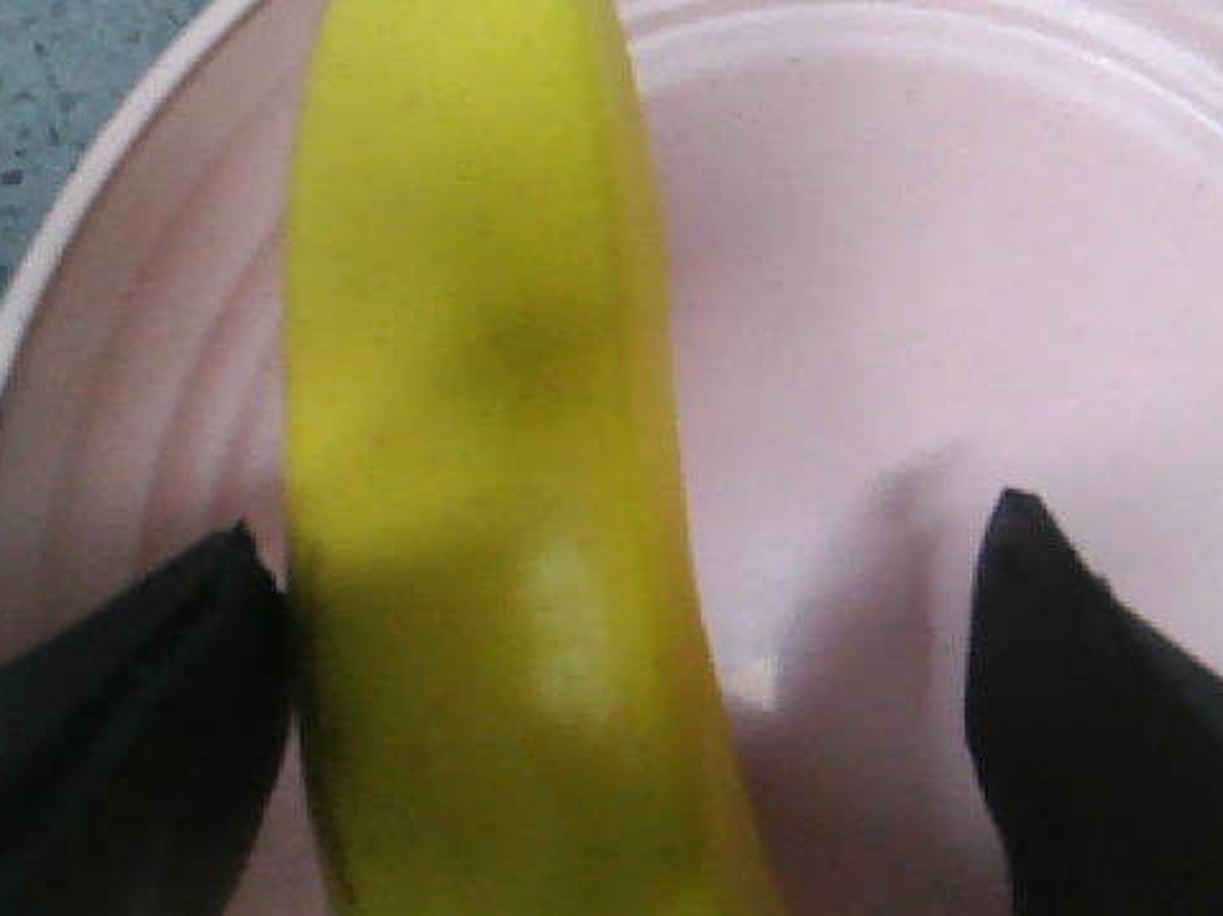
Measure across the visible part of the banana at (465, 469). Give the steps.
Physical span ~ 3.4 cm
Endpoints: (291, 508), (673, 424)
Span in pixels = sqrt((673 - 291)**2 + (508 - 424)**2) = 391 px
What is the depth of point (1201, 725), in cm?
8.2
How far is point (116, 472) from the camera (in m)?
0.13
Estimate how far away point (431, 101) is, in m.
0.11
